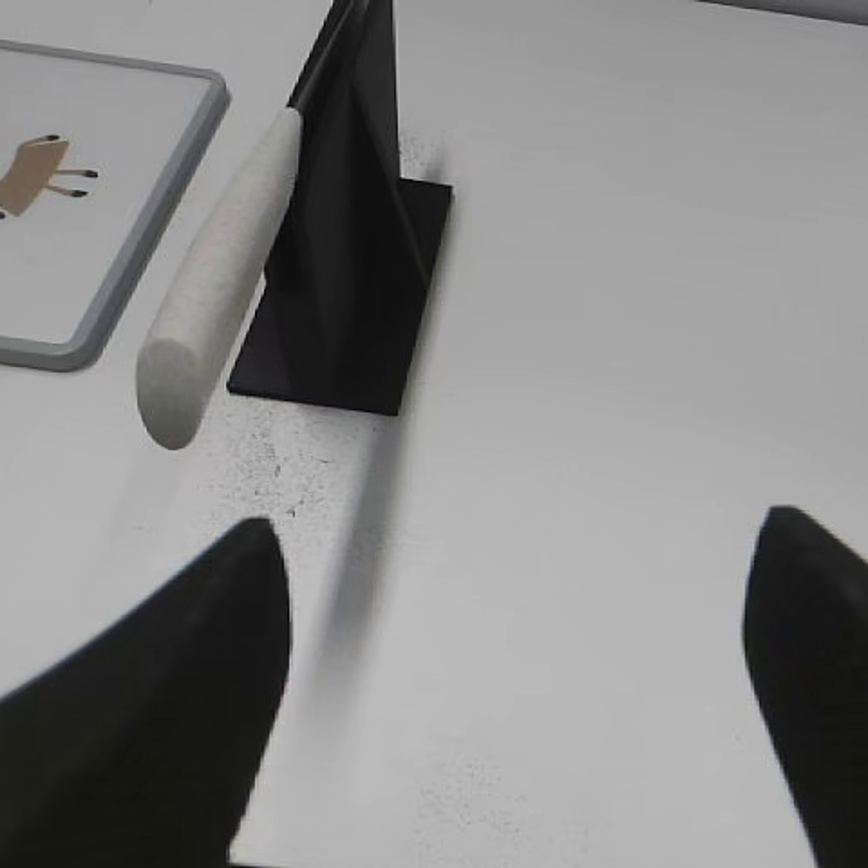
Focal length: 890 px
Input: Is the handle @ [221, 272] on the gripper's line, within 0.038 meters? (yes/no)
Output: No
